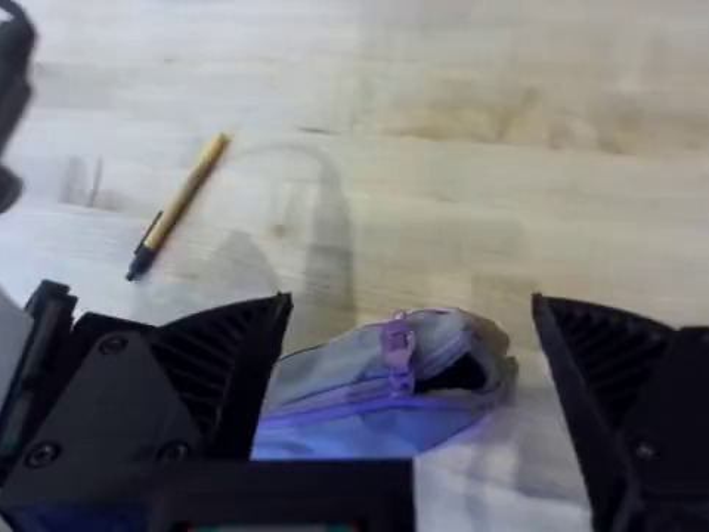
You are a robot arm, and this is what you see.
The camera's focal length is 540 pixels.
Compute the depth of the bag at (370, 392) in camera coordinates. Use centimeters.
28.8 cm, roughly.
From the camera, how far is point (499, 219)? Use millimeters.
About 364 mm.
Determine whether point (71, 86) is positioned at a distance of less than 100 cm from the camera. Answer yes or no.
yes
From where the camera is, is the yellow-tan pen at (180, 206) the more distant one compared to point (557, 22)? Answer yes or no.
yes
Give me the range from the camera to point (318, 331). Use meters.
0.405 m, roughly.
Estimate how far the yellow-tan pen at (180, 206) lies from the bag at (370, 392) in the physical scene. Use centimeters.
Roughly 26.6 cm.
